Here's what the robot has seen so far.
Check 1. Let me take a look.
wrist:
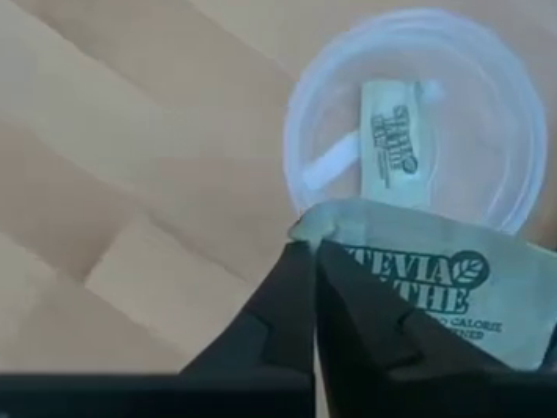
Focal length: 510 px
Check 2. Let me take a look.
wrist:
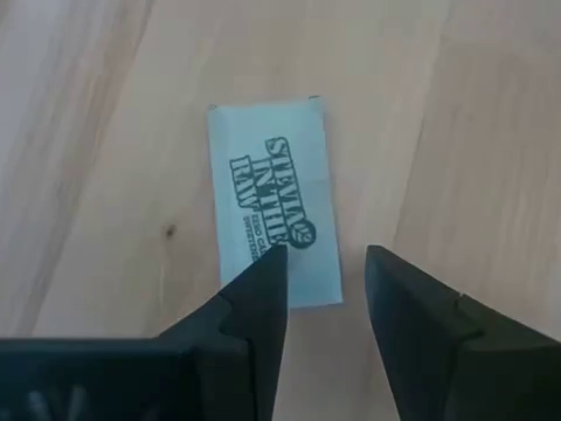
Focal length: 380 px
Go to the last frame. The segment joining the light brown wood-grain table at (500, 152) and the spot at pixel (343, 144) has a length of 5.0 centimeters.
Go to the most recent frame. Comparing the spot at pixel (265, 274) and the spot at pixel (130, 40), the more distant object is the spot at pixel (130, 40).
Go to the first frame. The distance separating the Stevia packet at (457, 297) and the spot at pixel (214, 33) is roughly 17.3 centimeters.
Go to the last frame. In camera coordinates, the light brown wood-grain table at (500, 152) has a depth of 11.7 centimeters.
